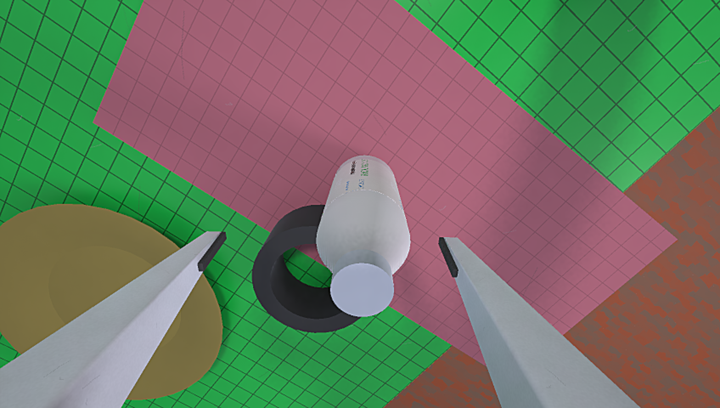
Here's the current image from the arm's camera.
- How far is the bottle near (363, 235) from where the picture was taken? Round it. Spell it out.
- eighteen centimetres
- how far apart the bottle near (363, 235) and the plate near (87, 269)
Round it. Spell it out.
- thirty-three centimetres
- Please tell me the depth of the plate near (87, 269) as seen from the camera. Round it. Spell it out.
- thirty-four centimetres
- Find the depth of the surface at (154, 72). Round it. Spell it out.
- twenty-eight centimetres
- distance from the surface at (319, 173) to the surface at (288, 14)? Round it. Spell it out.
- thirteen centimetres
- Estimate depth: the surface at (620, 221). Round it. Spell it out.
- thirty-two centimetres
